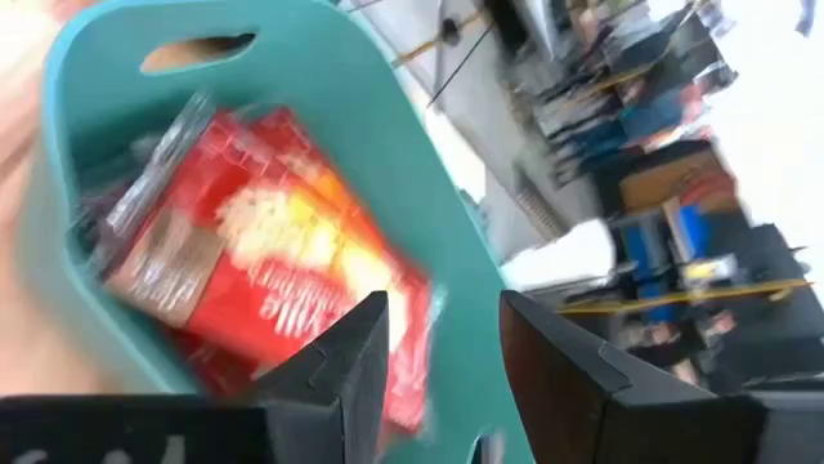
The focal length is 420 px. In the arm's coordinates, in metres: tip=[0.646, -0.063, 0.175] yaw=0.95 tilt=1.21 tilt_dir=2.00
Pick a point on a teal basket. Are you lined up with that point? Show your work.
Teal basket: at (310, 65)
Spot straight below the gripper: (251, 364)
Offset right in the image ≈ -0.011 m (measured parallel to the ground, though from here the point appears right of the landing spot)
Offset up in the image ≈ 0.154 m
Image right, in the arm's axes = (cos(yaw), sin(yaw)) = (cos(0.95), sin(0.95)) = (0.582, 0.813)
Image up, in the arm's axes = (-sin(yaw), cos(yaw)) = (-0.813, 0.582)
Move = offset right × image right + offset up × image up = -0.011 × (0.582, 0.813) + 0.154 × (-0.813, 0.582) = (-0.132, 0.081) m
Goal = tip + move = (0.646, -0.063) + (-0.132, 0.081) = (0.514, 0.018) m
Length of the move = √((-0.132)² + 0.081²) = 0.155 m
Lined up (within 0.02 m)? 0.155 ≥ 0.02, so no
